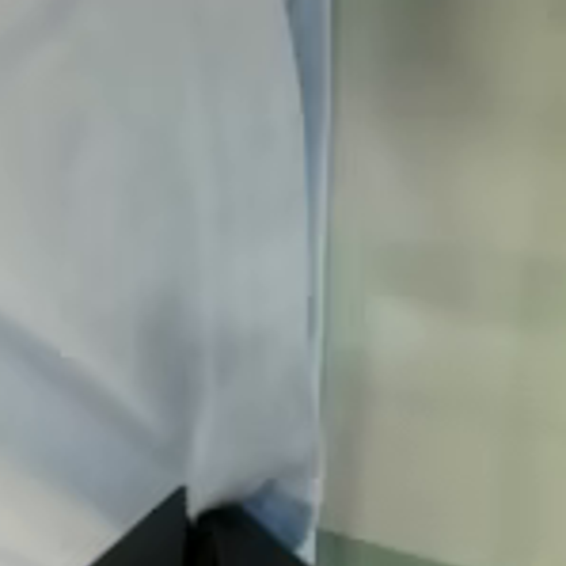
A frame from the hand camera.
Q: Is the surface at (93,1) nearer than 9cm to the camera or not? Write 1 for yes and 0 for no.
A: 0
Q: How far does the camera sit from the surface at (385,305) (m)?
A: 0.189m
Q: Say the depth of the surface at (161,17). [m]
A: 0.175m
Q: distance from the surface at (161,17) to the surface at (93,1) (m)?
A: 0.016m
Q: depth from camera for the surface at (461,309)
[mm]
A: 183mm
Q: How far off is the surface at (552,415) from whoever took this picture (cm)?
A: 18.6cm
